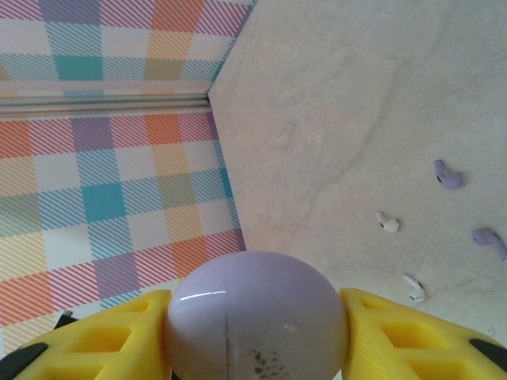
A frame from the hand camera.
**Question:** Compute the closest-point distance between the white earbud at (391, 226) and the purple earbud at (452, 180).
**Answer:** 72 mm.

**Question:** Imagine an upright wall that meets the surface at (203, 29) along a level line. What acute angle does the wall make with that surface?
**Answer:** 2°.

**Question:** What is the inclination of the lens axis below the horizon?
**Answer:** 27°.

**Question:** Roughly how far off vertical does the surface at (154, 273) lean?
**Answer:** 1°.

